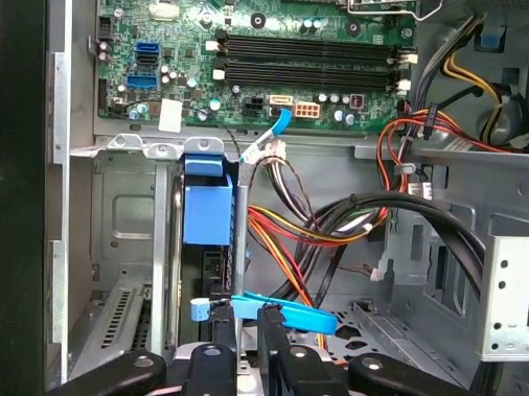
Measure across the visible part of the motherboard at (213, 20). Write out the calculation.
Actual span ≈ 24.4 cm
Edges: (99, 18), (413, 25)
Apparent span = sqrt((413 - 99)^2 + (25 - 18)^2) = 314 px
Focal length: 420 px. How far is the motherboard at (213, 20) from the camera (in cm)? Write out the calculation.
Distance = focal length * actual span / apparent span = 420 * 24.4 / 314 = 32.6 cm
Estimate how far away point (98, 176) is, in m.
0.334
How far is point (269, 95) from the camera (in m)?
0.322
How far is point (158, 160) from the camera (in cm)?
18.3
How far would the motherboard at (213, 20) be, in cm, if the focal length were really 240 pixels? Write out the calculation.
Distance = focal length * actual span / apparent span = 240 * 24.4 / 314 = 18.6 cm
